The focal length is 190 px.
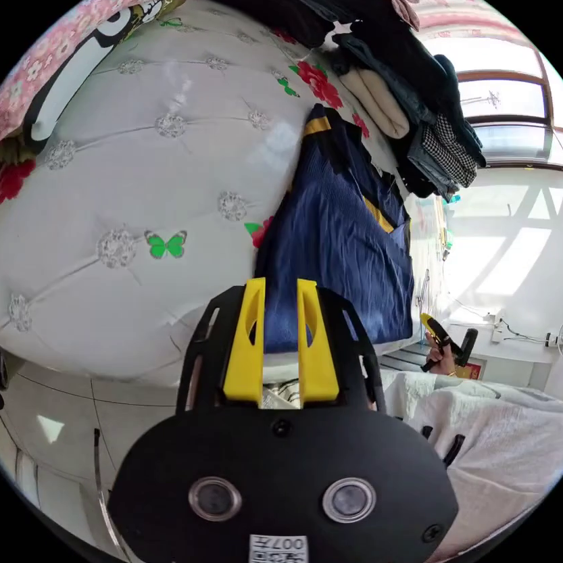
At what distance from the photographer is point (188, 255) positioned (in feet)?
0.560

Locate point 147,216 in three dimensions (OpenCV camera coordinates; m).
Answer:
(-0.124, -0.059, 0.144)

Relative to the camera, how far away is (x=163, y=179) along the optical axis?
5.89 inches

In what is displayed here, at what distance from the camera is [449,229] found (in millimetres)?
1583

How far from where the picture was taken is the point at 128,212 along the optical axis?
0.434 feet

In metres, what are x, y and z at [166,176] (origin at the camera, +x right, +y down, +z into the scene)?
(-0.114, -0.103, 0.151)

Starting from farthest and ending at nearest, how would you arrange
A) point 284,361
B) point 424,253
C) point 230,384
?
1. point 424,253
2. point 284,361
3. point 230,384

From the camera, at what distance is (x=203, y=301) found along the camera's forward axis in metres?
0.180

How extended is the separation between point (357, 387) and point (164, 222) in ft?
0.630

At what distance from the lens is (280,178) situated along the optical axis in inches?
9.31

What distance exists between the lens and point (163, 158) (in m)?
0.146

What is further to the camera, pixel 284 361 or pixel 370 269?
pixel 370 269

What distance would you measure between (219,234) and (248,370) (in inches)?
6.19

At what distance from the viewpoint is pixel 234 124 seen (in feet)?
0.614

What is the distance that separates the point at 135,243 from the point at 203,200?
8.1cm

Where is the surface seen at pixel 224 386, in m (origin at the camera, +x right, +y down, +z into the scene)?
(-0.021, 0.039, 0.063)

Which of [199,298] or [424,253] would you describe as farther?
[424,253]

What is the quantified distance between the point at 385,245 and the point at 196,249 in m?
0.414

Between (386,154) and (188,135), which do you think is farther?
(386,154)

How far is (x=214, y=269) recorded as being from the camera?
0.188 meters

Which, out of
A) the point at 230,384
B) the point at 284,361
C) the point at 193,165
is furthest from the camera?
the point at 284,361

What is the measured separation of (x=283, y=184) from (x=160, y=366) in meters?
0.260

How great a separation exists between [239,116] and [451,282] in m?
2.354
